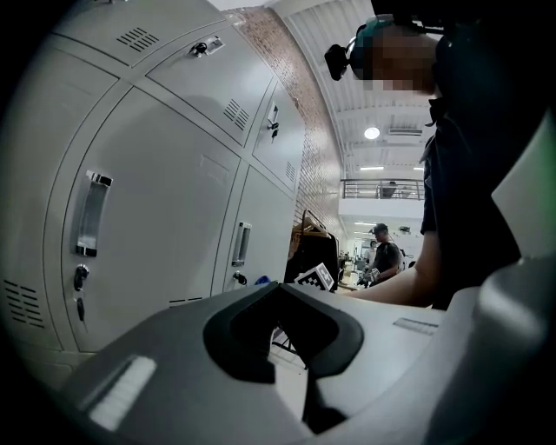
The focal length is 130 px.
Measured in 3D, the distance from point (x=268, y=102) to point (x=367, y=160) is 616.8 centimeters.
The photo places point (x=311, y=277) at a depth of 30.6 centimeters.
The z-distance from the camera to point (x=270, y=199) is 41.6 centimeters.
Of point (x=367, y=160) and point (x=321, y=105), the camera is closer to point (x=321, y=105).
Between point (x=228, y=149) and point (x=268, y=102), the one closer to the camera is point (x=228, y=149).
